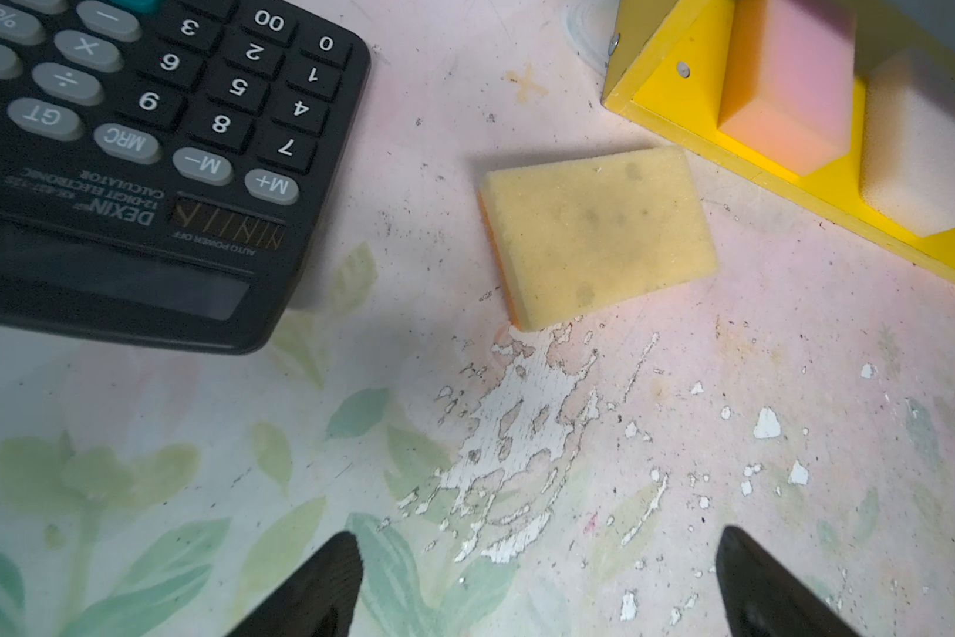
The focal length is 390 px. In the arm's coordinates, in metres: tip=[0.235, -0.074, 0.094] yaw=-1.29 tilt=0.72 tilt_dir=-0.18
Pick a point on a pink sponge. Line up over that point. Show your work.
Pink sponge: at (790, 67)
Where the gripper would land: (458, 475)
Offset right in the image ~ 0.174 m
Offset up in the image ~ 0.202 m
Image right, in the arm's axes = (cos(yaw), sin(yaw)) = (cos(-1.29), sin(-1.29)) = (0.277, -0.961)
Image up, in the arm's axes = (-sin(yaw), cos(yaw)) = (0.961, 0.277)
Move = offset right * image right + offset up * image up = 0.174 * (0.277, -0.961) + 0.202 * (0.961, 0.277) = (0.242, -0.111) m
Goal = tip + move = (0.235, -0.074) + (0.242, -0.111) = (0.477, -0.185) m
Distance to move = sqrt(0.242**2 + (-0.111)**2) = 0.266 m
Lined up before the move (within 0.02 m)? 0.266 >= 0.02, so no
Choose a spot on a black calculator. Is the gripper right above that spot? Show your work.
Black calculator: at (145, 104)
Where the gripper would land: (458, 475)
Offset right in the image ~ -0.115 m
Offset up in the image ~ 0.127 m
Image right, in the arm's axes = (cos(yaw), sin(yaw)) = (cos(-1.29), sin(-1.29)) = (0.277, -0.961)
Image up, in the arm's axes = (-sin(yaw), cos(yaw)) = (0.961, 0.277)
Move = offset right * image right + offset up * image up = -0.115 * (0.277, -0.961) + 0.127 * (0.961, 0.277) = (0.090, 0.146) m
Goal = tip + move = (0.235, -0.074) + (0.090, 0.146) = (0.325, 0.072) m
Distance to move = sqrt(0.090**2 + 0.146**2) = 0.172 m
Lined up (within 0.02 m)? 0.172 >= 0.02, so no
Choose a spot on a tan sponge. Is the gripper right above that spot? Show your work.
Tan sponge: at (598, 234)
Where the gripper would land: (458, 475)
Offset right in the image ~ 0.061 m
Offset up in the image ~ 0.103 m
Image right, in the arm's axes = (cos(yaw), sin(yaw)) = (cos(-1.29), sin(-1.29)) = (0.277, -0.961)
Image up, in the arm's axes = (-sin(yaw), cos(yaw)) = (0.961, 0.277)
Move = offset right * image right + offset up * image up = 0.061 * (0.277, -0.961) + 0.103 * (0.961, 0.277) = (0.116, -0.030) m
Goal = tip + move = (0.235, -0.074) + (0.116, -0.030) = (0.351, -0.104) m
Distance to move = sqrt(0.116**2 + (-0.030)**2) = 0.120 m
Lined up (within 0.02 m)? 0.120 >= 0.02, so no
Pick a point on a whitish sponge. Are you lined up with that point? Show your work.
Whitish sponge: at (915, 140)
Where the gripper would land: (458, 475)
Offset right in the image ~ 0.287 m
Offset up in the image ~ 0.185 m
Image right, in the arm's axes = (cos(yaw), sin(yaw)) = (cos(-1.29), sin(-1.29)) = (0.277, -0.961)
Image up, in the arm's axes = (-sin(yaw), cos(yaw)) = (0.961, 0.277)
Move = offset right * image right + offset up * image up = 0.287 * (0.277, -0.961) + 0.185 * (0.961, 0.277) = (0.257, -0.225) m
Goal = tip + move = (0.235, -0.074) + (0.257, -0.225) = (0.492, -0.299) m
Distance to move = sqrt(0.257**2 + (-0.225)**2) = 0.342 m
Lined up (within 0.02 m)? 0.342 >= 0.02, so no
